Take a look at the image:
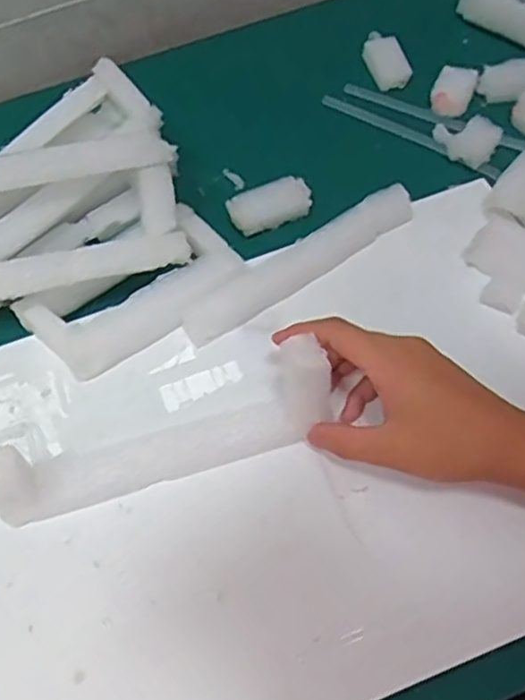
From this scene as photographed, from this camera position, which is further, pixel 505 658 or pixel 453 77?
pixel 453 77

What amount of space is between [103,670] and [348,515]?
0.166 meters

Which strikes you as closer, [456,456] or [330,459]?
[456,456]

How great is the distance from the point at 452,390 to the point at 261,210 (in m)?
0.219

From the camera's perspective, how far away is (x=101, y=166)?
46.5 cm

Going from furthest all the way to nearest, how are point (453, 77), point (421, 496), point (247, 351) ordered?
point (453, 77) → point (247, 351) → point (421, 496)

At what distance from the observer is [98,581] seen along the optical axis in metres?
0.417

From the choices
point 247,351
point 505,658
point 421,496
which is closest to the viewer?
point 505,658

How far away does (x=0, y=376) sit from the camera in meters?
0.476

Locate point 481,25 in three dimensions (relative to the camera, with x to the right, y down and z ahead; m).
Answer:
(0.199, -0.294, 0.632)

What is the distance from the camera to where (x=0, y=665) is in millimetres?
396

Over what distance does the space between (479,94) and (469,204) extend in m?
0.127

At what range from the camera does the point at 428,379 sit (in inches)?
15.20

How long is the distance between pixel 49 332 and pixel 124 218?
105 mm

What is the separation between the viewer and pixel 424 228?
523 millimetres

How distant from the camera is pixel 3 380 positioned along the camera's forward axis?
0.474 m

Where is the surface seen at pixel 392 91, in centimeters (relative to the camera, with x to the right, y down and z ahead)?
(11.2, -22.3, 60.3)

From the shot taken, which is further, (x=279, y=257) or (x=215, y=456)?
(x=279, y=257)

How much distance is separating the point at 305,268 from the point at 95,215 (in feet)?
0.526

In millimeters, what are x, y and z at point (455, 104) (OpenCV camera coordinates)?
(159, -202, 573)

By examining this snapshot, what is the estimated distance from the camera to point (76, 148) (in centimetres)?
45.6

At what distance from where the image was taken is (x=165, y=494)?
0.437 m

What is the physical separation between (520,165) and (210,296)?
9.47 inches
